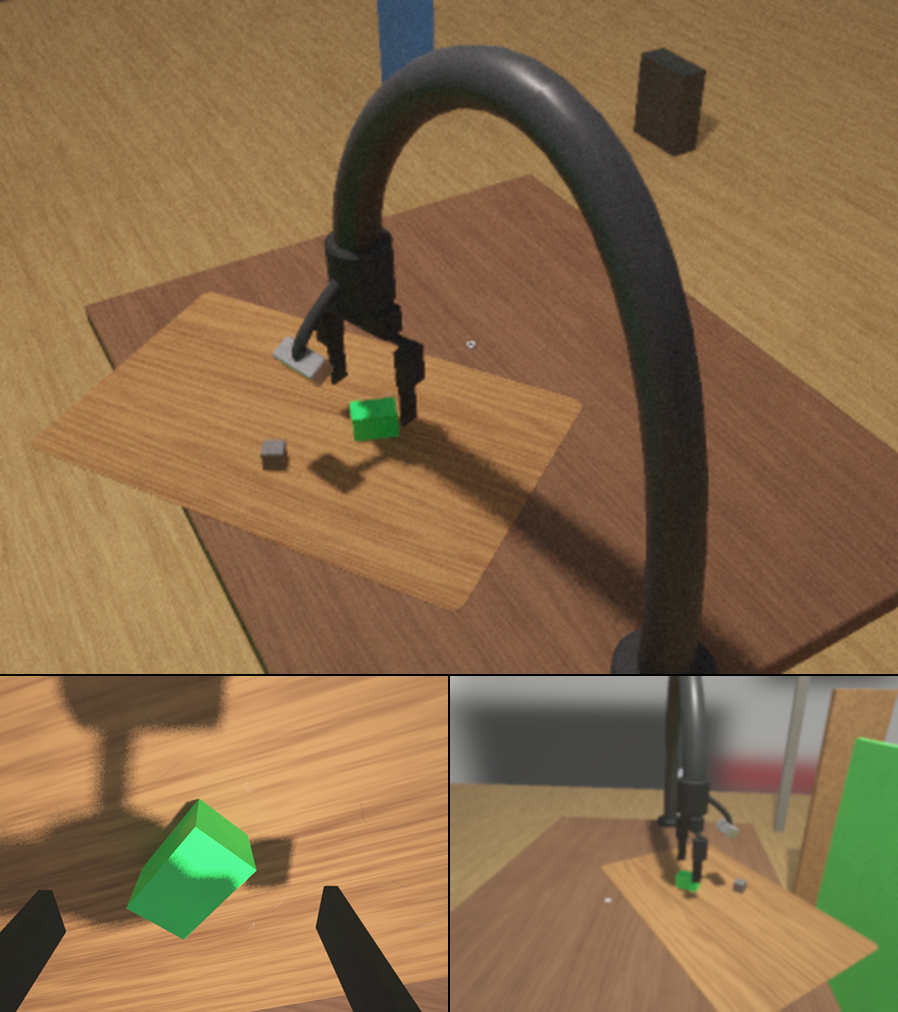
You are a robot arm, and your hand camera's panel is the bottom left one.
Taking depth into account, the block at [192, 871] and point [151, 770] are 5.0cm apart.
Comparing point [276, 876] with the block at [192, 871], the object at greater depth is point [276, 876].
Along the camera's viewing axis, point [131, 918] is 16.5cm out.
Between point [384, 936] and point [151, 770], the nearer to the camera turns out to be point [151, 770].
The Euclidean distance from point [131, 930] to point [276, 876] measures 9.2cm.
Point [131, 930] is at a depth of 17.0cm.
Taking depth into account, point [131, 918] and point [384, 936] are 15.6cm apart.
